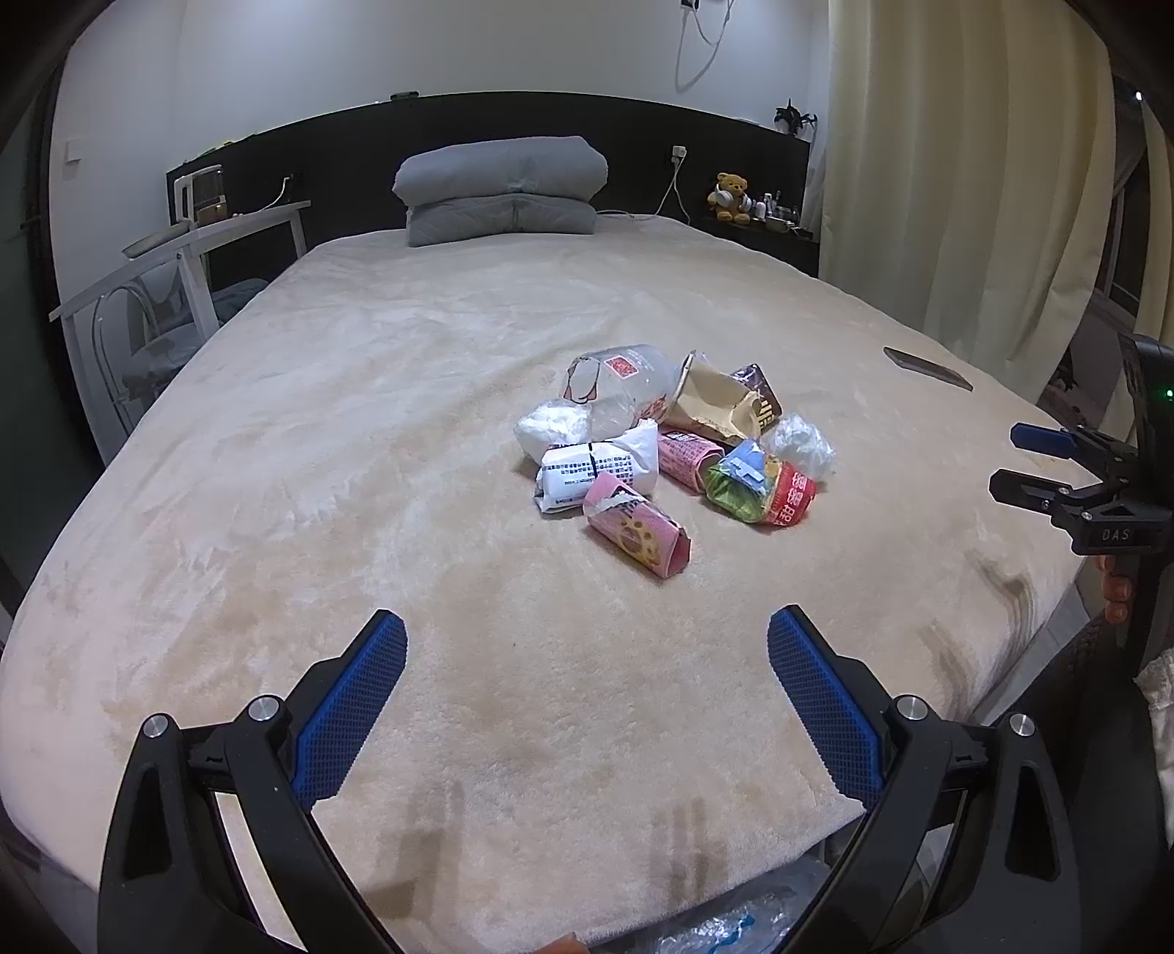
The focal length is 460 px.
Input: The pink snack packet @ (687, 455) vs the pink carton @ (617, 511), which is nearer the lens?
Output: pink carton
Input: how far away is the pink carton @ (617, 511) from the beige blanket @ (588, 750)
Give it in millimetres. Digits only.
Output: 126
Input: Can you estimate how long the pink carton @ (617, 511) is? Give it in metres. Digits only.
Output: 0.07
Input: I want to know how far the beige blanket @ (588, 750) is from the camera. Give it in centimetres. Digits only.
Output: 18
